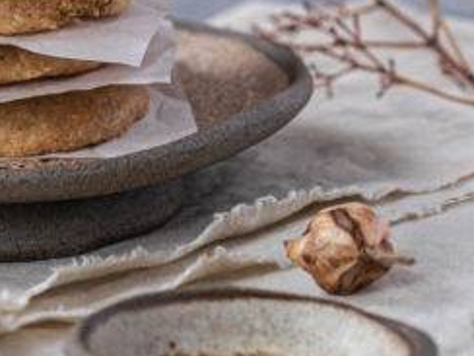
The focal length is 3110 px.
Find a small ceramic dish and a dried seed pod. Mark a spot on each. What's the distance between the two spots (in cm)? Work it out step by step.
Small ceramic dish: pixel (286, 329), depth ~ 64.4 cm
Dried seed pod: pixel (344, 248), depth ~ 68.0 cm
Difference in the image plane ~ 2.1 cm
Depth difference = 68.0 - 64.4 = 3.6 cm
Total distance = sqrt(difference in the image plane**2 + depth difference**2) = sqrt(2.1**2 + 3.6**2) = 4.2 cm
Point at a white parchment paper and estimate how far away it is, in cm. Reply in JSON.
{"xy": [53, 41], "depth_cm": 70.6}
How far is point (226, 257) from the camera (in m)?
0.693
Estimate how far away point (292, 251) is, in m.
0.695
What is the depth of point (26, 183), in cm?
68.5
